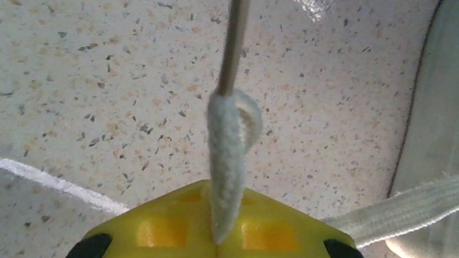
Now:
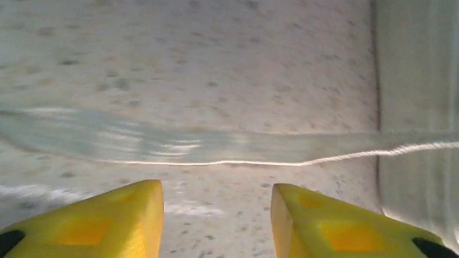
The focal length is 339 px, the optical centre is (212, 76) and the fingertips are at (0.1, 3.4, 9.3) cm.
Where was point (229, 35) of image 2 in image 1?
[324, 40]
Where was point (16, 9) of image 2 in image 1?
out of view
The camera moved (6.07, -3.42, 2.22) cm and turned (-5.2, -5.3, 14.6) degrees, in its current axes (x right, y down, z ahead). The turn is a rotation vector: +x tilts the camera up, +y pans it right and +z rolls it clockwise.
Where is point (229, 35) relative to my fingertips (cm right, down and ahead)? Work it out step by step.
In image 1: (324, 40)
Lens distortion: small
With the camera's turn undone = (324, 40) rotated by (5.2, 5.3, -14.6) degrees = (344, -26)
Disparity in x = 344 - 229 = 115 px
Pixels from centre = 344 - 212 = 132 px
Depth = (focal length * move right - pixels from centre * move ahead) / disparity = (339 * 6.07 - 132 * 2.22) / 115 = (2057.73 - 293.04) / 115 = 1764.69 / 115 = 15.3 cm
Right of the camera = (x - centre x) * depth / focal length = (229 - 212) * 15.3 / 339 = 0.8 cm
Down from the camera = (y - centre y) * depth / focal length = (35 - 76) * 15.3 / 339 = -1.9 cm
Offset = (right, down, depth) - fingertips = (0.8, -1.9, 15.3) - (0.1, 3.4, 9.3) = (0.7, -5.3, 6.0) cm
If I closed now, would that point be between the fingertips? no
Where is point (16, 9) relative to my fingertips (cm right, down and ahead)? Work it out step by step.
In image 1: out of view, so can't triangulate
Estimated depth ≈ 11.4 cm
Right of the camera = (x - centre x) * depth / focal length = (16 - 212) * 11.4 / 339 = -6.6 cm
Down from the camera = (y - centre y) * depth / focal length = (9 - 76) * 11.4 / 339 = -2.3 cm
Offset = (right, down, depth) - fingertips = (-6.6, -2.3, 11.4) - (0.1, 3.4, 9.3) = (-6.7, -5.7, 2.1) cm
If I closed now, would that point be between the fingertips? no
